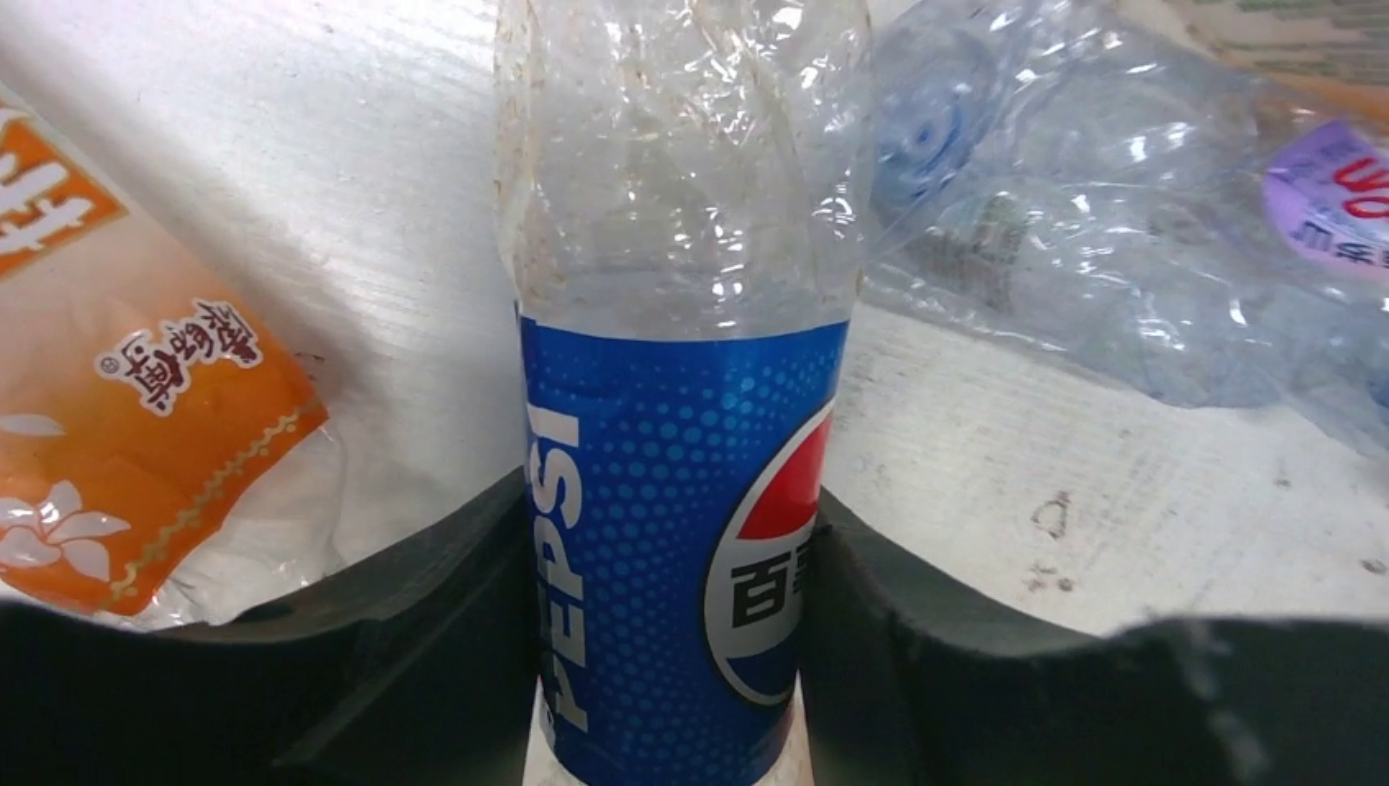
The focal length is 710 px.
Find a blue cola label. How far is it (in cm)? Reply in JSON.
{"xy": [677, 424], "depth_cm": 9.1}
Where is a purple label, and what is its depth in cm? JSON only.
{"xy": [1329, 172], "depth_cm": 13.6}
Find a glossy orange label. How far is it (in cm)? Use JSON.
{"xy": [156, 393], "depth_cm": 10.6}
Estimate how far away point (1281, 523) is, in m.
0.207
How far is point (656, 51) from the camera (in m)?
0.087
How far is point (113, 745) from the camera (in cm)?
4.2
